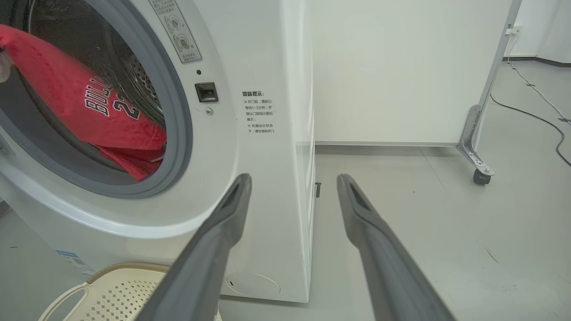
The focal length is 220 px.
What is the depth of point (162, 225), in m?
0.355
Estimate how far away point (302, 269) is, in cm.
35.2
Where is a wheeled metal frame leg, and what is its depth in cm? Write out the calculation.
Location: (465, 146)
Opposite edges: (467, 115), (479, 183)
Span in the image = √((479 - 467)² + (183 - 115)²) = 69 px
Real span ≈ 22.6 cm
Depth = focal length × real span / span in the image = 220 × 22.6 / 69 = 72.1 cm
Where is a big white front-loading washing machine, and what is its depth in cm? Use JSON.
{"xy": [109, 219], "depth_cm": 37.1}
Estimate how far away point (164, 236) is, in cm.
34.7
